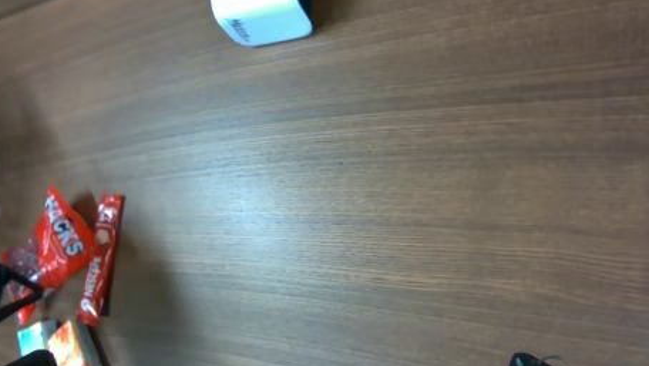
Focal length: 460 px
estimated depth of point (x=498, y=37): 15.3 in.
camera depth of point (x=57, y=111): 24.0 in.
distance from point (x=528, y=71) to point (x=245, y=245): 11.4 in.
